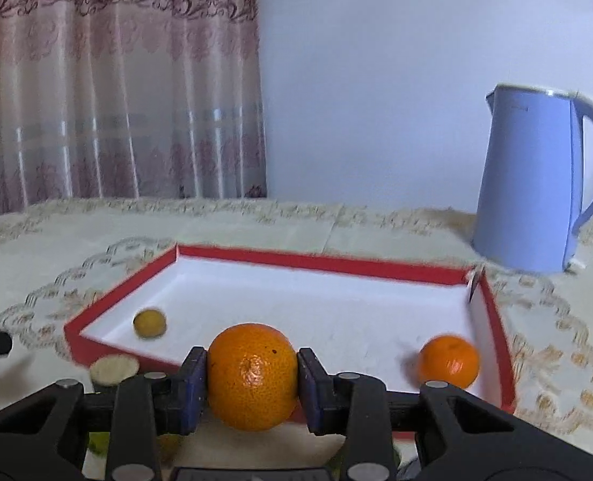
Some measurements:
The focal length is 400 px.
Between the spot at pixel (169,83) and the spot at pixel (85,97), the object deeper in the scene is the spot at pixel (169,83).
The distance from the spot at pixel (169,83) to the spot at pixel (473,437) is 48.8 inches.
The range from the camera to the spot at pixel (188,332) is 12.5 inches.
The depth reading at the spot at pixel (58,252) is 19.6 inches.
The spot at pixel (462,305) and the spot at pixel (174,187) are 40.7 inches apart.
